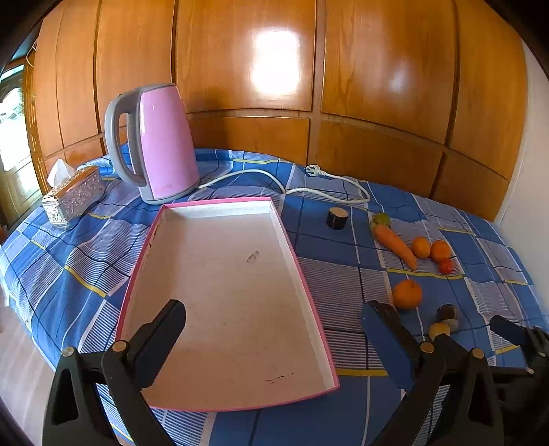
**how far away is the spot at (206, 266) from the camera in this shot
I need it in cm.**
25.6

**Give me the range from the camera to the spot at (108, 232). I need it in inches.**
12.1

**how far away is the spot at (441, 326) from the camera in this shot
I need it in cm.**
16.8

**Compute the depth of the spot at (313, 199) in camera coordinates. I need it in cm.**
38.0

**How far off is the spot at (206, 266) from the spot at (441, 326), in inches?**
11.7

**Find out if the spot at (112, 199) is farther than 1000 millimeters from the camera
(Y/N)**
N.

